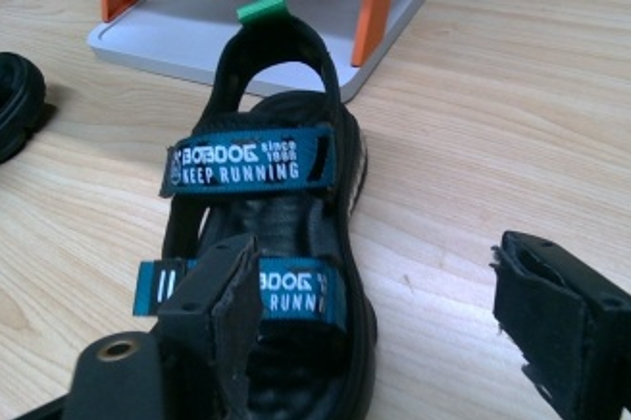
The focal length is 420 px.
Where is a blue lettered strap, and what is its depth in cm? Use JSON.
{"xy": [277, 158], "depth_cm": 13.1}
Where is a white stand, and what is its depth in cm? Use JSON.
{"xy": [164, 39], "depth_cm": 32.9}
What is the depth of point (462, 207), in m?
0.214
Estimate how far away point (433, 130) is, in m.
0.248
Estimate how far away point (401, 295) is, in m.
0.190
